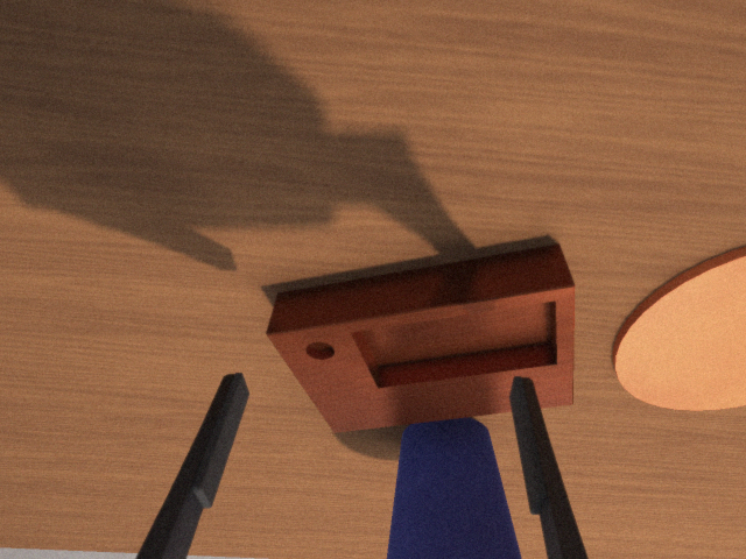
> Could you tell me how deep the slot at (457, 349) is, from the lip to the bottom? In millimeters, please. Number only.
9
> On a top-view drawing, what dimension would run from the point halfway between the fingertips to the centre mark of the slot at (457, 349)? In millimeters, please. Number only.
30
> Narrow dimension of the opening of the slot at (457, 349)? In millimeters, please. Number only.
33
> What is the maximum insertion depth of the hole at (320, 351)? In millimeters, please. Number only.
4
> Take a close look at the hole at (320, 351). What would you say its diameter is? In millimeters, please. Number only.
10
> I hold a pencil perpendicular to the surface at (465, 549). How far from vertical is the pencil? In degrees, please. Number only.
84
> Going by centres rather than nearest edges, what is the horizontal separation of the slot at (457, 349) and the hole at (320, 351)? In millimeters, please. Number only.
47
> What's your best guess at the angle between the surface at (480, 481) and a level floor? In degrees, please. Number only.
84
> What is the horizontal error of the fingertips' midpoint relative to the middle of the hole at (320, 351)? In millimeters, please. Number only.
27
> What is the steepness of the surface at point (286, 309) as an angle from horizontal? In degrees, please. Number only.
90
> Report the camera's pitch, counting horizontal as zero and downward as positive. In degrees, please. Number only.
46
